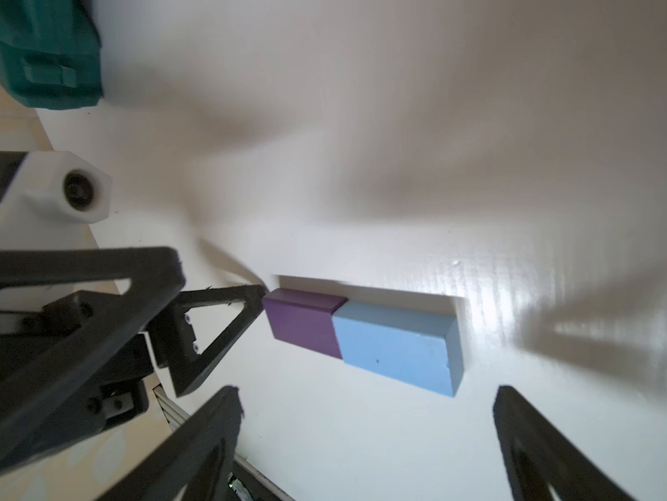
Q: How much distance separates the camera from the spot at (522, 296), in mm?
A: 94 mm.
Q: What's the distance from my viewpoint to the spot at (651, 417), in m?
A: 0.080 m.
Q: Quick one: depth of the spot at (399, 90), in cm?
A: 9.6 cm.
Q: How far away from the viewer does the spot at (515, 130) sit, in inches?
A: 3.1 in.
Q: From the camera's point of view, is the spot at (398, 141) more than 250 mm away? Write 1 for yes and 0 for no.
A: 0
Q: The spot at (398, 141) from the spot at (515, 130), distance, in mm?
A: 38 mm.
